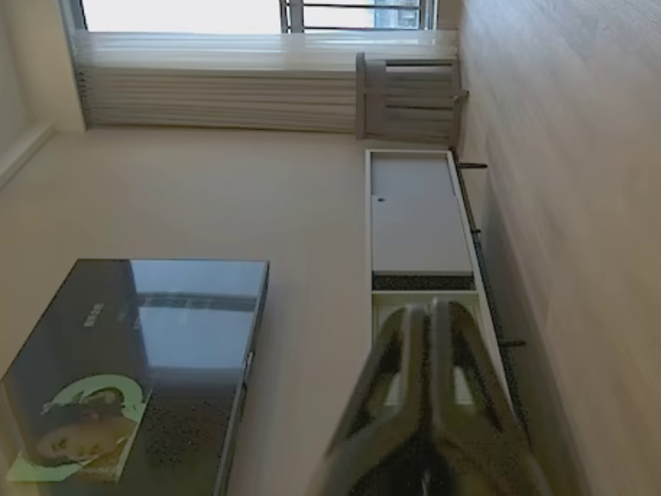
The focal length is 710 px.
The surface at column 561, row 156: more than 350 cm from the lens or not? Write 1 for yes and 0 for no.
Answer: 0
